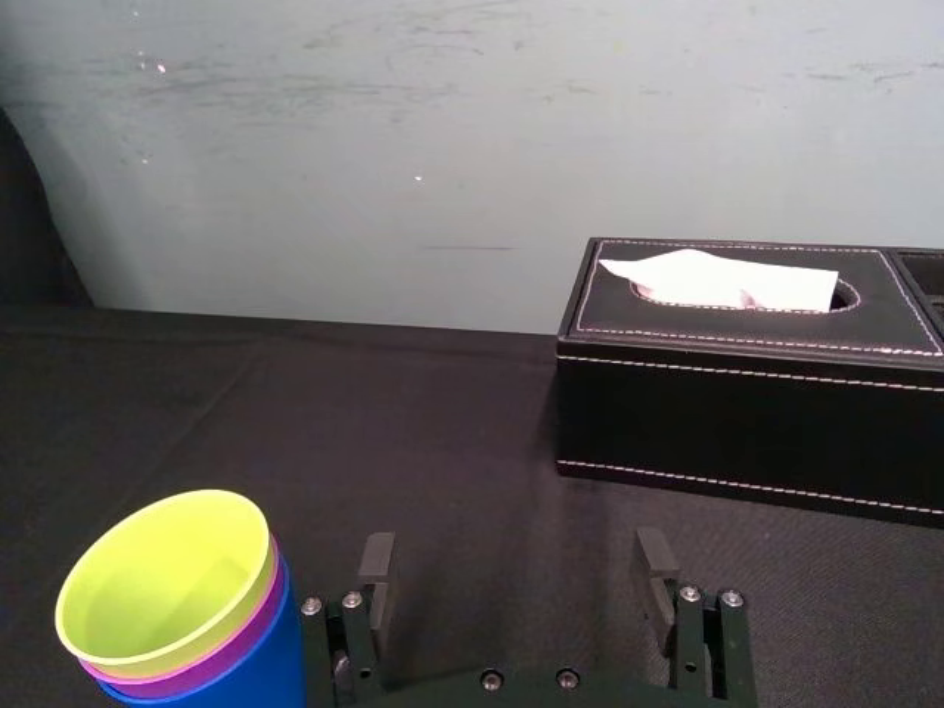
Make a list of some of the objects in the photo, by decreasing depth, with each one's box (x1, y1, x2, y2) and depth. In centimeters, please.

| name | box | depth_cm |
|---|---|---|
| white tissue | [599, 249, 838, 313] | 31.3 |
| black leather tissue box | [558, 239, 944, 527] | 26.5 |
| yellow cup | [55, 490, 276, 678] | 21.0 |
| blue cup | [99, 581, 305, 708] | 19.2 |
| purple cup | [84, 549, 288, 699] | 16.9 |

